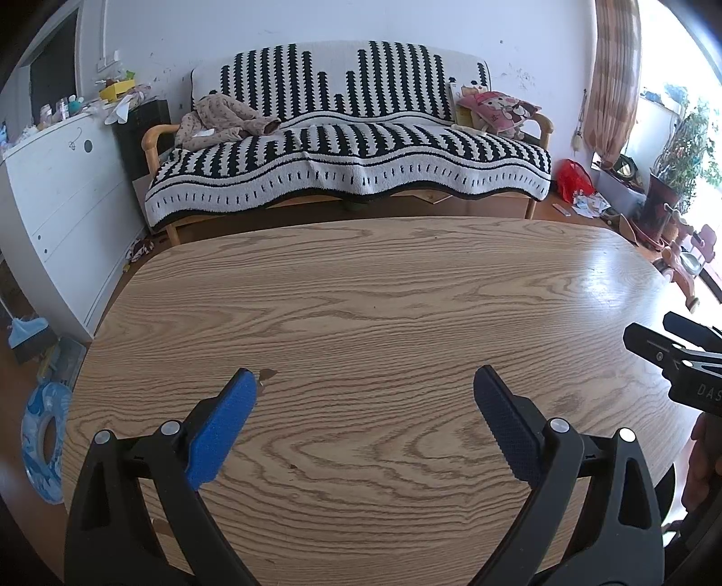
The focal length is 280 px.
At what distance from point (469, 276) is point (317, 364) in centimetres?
23.6

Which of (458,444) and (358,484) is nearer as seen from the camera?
(358,484)

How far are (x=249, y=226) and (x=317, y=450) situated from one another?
2.894 ft

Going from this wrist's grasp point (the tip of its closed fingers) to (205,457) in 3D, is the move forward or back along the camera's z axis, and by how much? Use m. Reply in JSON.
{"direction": "back", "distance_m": 0.068}

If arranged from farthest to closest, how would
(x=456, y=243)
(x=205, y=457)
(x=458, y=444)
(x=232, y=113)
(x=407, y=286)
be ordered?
(x=232, y=113) → (x=456, y=243) → (x=407, y=286) → (x=458, y=444) → (x=205, y=457)

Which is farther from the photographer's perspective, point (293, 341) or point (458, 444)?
point (293, 341)

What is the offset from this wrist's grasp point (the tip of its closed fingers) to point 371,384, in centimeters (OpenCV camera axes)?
(0.9, 5.2, 12.0)

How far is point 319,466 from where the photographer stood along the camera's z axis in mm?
192

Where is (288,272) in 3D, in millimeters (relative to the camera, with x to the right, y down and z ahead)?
(-101, -28, 369)

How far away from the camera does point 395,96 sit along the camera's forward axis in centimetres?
111.6

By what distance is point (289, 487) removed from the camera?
0.177 meters

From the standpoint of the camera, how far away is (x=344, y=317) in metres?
0.311

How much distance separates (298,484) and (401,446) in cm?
9.3

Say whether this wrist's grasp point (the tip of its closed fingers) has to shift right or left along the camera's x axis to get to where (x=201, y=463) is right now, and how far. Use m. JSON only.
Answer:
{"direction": "left", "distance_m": 0.047}

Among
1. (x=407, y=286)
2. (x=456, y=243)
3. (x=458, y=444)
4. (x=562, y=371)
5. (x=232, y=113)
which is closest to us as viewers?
(x=458, y=444)

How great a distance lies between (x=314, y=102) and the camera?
107.5 cm

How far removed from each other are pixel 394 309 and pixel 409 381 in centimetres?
9.3

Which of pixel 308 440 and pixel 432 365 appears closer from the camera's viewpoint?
pixel 308 440

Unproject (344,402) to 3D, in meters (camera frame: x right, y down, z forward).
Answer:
(-0.016, 0.100, 0.236)

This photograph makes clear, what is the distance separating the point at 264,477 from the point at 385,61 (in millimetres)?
1571

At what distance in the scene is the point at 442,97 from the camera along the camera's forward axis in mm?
1139

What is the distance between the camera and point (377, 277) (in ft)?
1.182

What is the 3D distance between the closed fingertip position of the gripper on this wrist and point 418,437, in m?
0.130

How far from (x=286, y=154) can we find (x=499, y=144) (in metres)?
0.805

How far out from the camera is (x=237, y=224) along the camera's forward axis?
92.2cm

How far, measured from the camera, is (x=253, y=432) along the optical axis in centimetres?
21.0

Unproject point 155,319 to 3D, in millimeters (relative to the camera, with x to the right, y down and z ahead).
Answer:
(-285, 38, 301)
